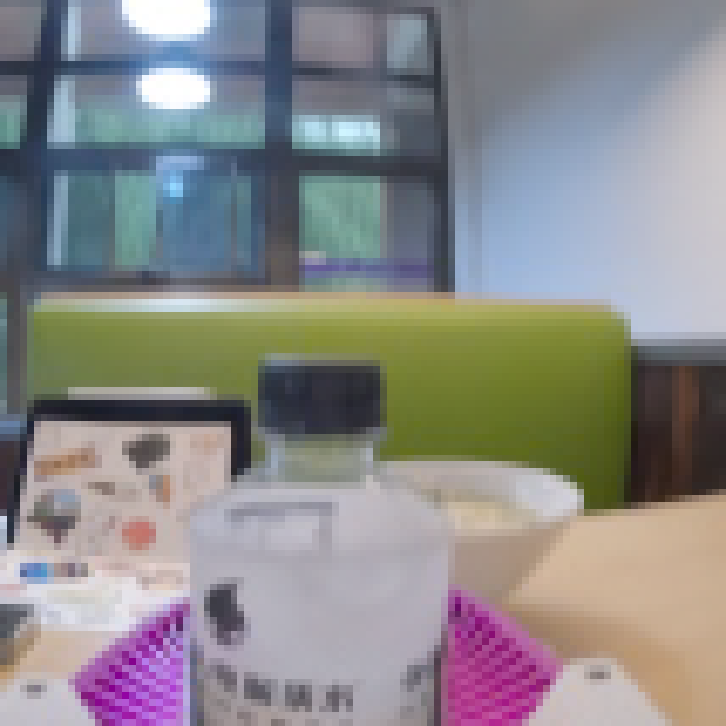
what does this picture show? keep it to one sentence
a blurry view of a clear bottle with a dark cap on a wooden table, with a purple basket, a white bowl and a green padded seat behind it.
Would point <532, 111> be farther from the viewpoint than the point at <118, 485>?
yes
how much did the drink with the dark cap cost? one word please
unknown
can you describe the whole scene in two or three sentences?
it looks like a booth-style table indoors, with a clear bottle with black printing up front, a bright purple slatted basket and a white bowl on a light wood tabletop. on the left there's a dark-edged panel covered in colorful sticker-like pictures, and behind the table is a green padded seat back. a dark-framed window with light reflections and a pale wall fill the background.
